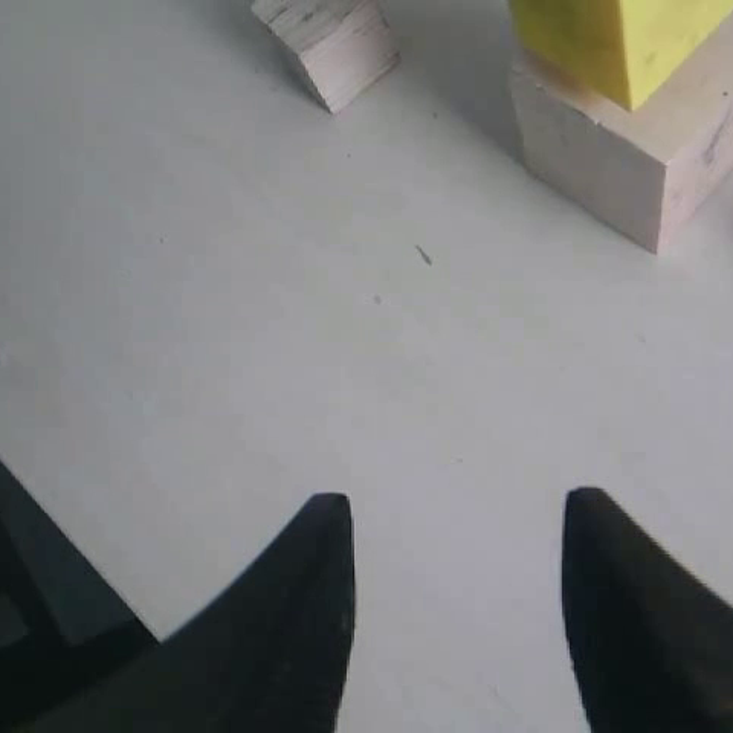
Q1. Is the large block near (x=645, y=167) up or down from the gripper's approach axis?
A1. up

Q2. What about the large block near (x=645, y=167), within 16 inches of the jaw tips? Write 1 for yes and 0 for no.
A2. 1

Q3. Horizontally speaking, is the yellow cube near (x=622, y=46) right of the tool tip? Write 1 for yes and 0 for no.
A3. 1

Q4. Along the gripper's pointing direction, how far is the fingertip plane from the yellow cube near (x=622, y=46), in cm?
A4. 16

